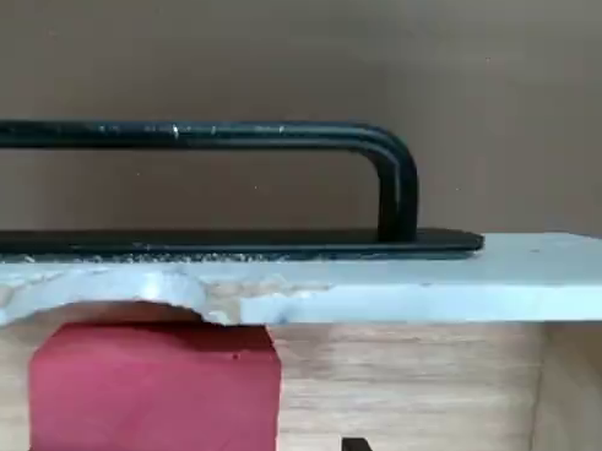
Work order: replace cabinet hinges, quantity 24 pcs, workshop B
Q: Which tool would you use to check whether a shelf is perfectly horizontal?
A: A spirit level
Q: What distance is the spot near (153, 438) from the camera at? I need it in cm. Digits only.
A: 11.0
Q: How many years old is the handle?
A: I can't tell its age from the photo.
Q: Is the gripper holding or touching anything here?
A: Nothing that can be seen
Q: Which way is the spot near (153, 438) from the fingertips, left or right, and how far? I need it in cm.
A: 1.0 left
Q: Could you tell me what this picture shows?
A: It shows a close-up of a black handle on a pale, chipped board, with a red blocky object and light wood below it and a brown surface above.
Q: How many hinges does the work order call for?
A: 24 pcs
